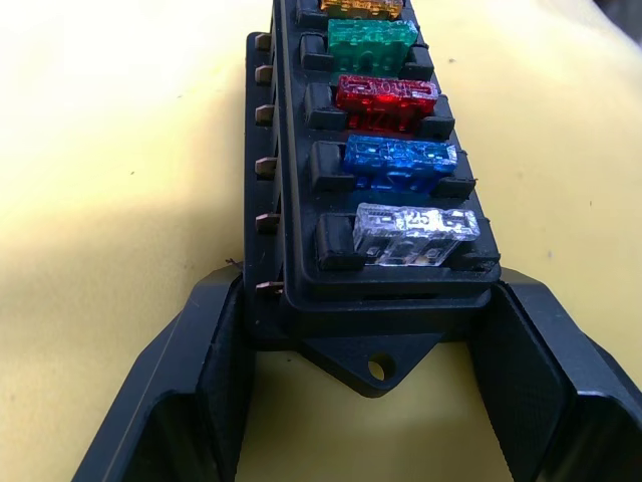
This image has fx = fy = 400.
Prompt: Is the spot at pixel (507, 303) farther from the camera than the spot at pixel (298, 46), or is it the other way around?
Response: the spot at pixel (298, 46)

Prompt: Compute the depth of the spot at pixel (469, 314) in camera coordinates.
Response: 0.077 m

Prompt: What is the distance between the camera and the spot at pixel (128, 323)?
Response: 0.085 m

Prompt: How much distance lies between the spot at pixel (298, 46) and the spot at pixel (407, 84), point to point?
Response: 0.030 m

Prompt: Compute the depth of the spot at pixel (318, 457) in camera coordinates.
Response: 0.076 m

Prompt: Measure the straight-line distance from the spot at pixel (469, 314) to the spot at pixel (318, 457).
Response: 0.040 m

